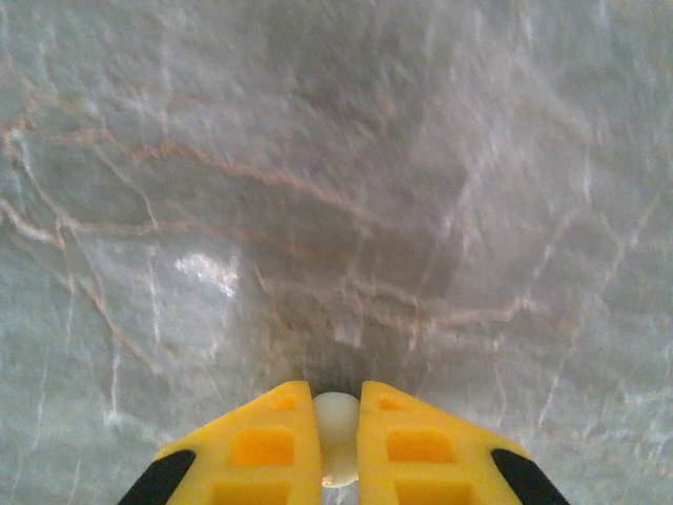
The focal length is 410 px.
### camera to the point at 451,225 distance pls
[A] 3 centimeters
[B] 5 centimeters
[C] 8 centimeters
C

### I want to know how far the point at 592,433 is from the camera.
[A] 10 centimeters
[B] 5 centimeters
A

### Depth of the point at 85,267 from the viewer?
[A] 13 centimeters
[B] 20 centimeters
[C] 6 centimeters
[D] 8 centimeters
D

### How far is the point at 451,225 to the point at 85,267?
[A] 10 centimeters
[B] 7 centimeters
B

### Guess how far the point at 52,59 is from the lens.
[A] 2 centimeters
[B] 3 centimeters
[C] 5 centimeters
[D] 7 centimeters
D

